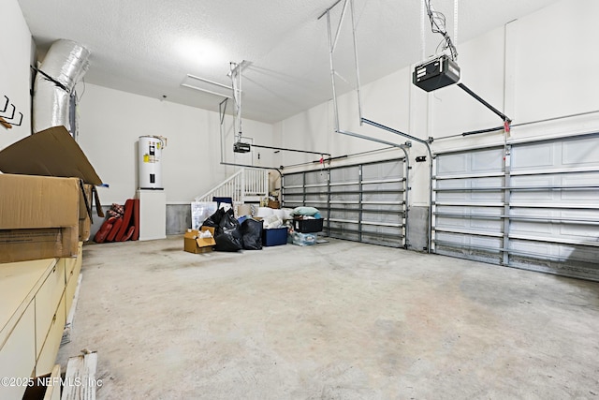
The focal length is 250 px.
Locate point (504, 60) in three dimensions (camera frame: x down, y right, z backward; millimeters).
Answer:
(-2055, 3027, -3701)

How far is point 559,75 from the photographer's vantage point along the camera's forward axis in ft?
10.7

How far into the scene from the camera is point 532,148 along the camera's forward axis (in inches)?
135

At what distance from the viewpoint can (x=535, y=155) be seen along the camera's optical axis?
340cm

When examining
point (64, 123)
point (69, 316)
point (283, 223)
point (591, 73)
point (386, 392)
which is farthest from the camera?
point (283, 223)

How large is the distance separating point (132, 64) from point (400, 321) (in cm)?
596

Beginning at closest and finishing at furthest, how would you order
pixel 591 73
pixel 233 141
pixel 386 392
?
pixel 386 392
pixel 591 73
pixel 233 141

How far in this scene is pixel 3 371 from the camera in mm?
590

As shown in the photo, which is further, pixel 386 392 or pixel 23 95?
pixel 23 95

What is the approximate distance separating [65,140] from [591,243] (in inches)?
203

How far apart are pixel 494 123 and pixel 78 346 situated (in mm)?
5234

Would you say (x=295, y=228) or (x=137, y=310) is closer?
(x=137, y=310)

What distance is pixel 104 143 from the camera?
5.74 m

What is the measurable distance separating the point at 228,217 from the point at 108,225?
3.00 metres

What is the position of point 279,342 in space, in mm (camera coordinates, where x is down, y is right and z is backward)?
(912, -129, -1611)

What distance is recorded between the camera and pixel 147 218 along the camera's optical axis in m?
5.72

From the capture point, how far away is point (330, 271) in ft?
10.6

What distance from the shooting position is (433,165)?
4395mm

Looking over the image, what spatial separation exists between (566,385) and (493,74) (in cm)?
414

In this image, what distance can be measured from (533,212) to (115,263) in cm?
577

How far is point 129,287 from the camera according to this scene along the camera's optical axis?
2568mm

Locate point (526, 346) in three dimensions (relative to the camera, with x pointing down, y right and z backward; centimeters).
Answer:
(93, 144, -159)
